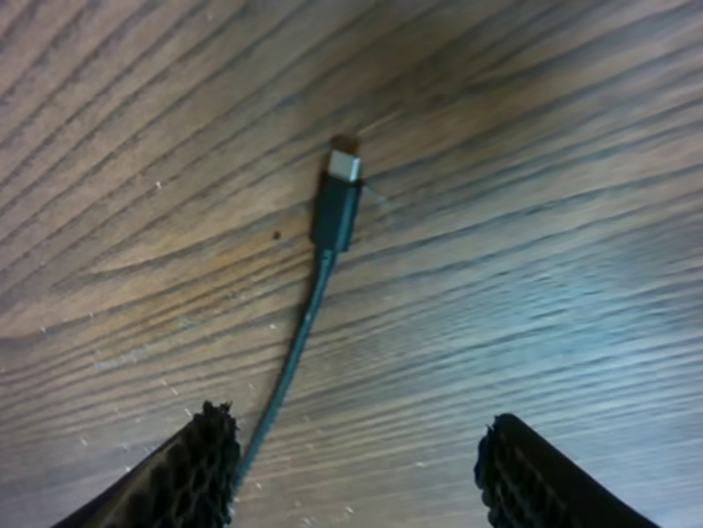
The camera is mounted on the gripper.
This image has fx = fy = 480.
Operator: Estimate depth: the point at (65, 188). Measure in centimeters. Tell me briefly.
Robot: In camera coordinates, the point at (65, 188) has a depth of 15.0 cm.
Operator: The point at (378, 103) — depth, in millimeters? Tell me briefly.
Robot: The camera sees the point at (378, 103) at a depth of 120 mm.
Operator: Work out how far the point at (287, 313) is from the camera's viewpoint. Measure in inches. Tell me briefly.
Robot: The z-distance from the camera to the point at (287, 313) is 6.1 in.
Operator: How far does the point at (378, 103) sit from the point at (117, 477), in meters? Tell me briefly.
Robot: The distance of the point at (117, 477) from the point at (378, 103) is about 0.200 m.
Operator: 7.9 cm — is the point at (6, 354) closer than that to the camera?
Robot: No
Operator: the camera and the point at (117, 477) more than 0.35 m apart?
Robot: No
